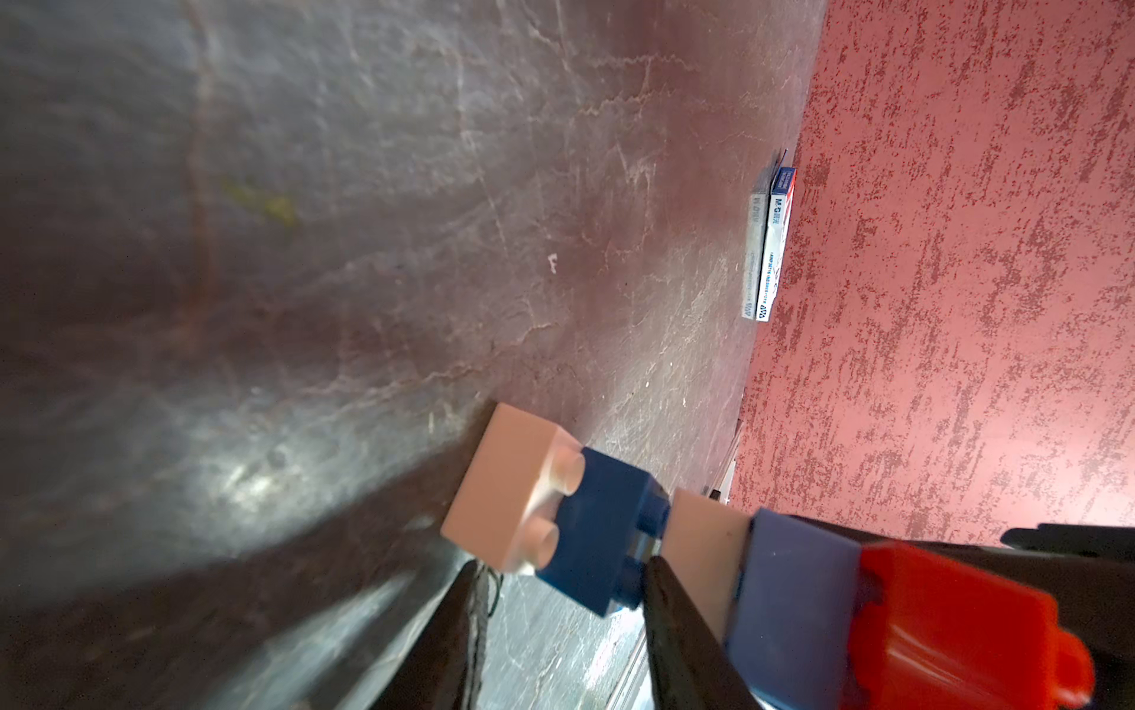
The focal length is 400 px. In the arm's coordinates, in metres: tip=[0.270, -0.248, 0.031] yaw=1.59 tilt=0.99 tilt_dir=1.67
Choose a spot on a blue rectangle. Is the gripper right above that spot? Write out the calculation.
Blue rectangle: pixel (793, 607)
Spot straight below the gripper: (563, 579)
Offset right in the picture ≈ 0.013 m
Offset up in the picture ≈ 0.009 m (measured in the arm's xy plane; from this camera angle, the point appears below the landing spot)
Picture right, in the arm's axes = (cos(yaw), sin(yaw)) = (cos(1.59), sin(1.59)) = (-0.019, 1.000)
Picture up, in the arm's axes = (-sin(yaw), cos(yaw)) = (-1.000, -0.019)
Move = offset right · picture right + offset up · picture up = 0.013 · (-0.019, 1.000) + 0.009 · (-1.000, -0.019) = (-0.009, 0.013) m
Goal = tip + move = (0.270, -0.248) + (-0.009, 0.013) = (0.261, -0.235) m
Length of the move = √((-0.009)² + 0.013²) = 0.016 m
Lined up (within 0.02 m)? 0.016 < 0.02, so yes
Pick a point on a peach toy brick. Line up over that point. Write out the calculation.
Peach toy brick: pixel (506, 492)
Spot straight below the gripper: (563, 579)
Offset right in the picture ≈ -0.004 m
Offset up in the picture ≈ 0.022 m
Picture right, in the arm's axes = (cos(yaw), sin(yaw)) = (cos(1.59), sin(1.59)) = (-0.019, 1.000)
Picture up, in the arm's axes = (-sin(yaw), cos(yaw)) = (-1.000, -0.019)
Move = offset right · picture right + offset up · picture up = -0.004 · (-0.019, 1.000) + 0.022 · (-1.000, -0.019) = (-0.022, -0.004) m
Goal = tip + move = (0.270, -0.248) + (-0.022, -0.004) = (0.248, -0.252) m
Length of the move = √((-0.022)² + (-0.004)²) = 0.022 m
Lined up before moving (within 0.02 m)? 0.022 ≥ 0.02, so no
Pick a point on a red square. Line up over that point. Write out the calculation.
Red square: pixel (947, 628)
Spot straight below the gripper: (563, 579)
Offset right in the picture ≈ 0.009 m
Offset up in the picture ≈ 0.024 m (measured in the arm's xy plane; from this camera angle, the point appears below the landing spot)
Picture right, in the arm's axes = (cos(yaw), sin(yaw)) = (cos(1.59), sin(1.59)) = (-0.019, 1.000)
Picture up, in the arm's axes = (-sin(yaw), cos(yaw)) = (-1.000, -0.019)
Move = offset right · picture right + offset up · picture up = 0.009 · (-0.019, 1.000) + 0.024 · (-1.000, -0.019) = (-0.024, 0.009) m
Goal = tip + move = (0.270, -0.248) + (-0.024, 0.009) = (0.246, -0.239) m
Length of the move = √((-0.024)² + 0.009²) = 0.026 m
Lined up before moving (within 0.02 m)? 0.026 ≥ 0.02, so no
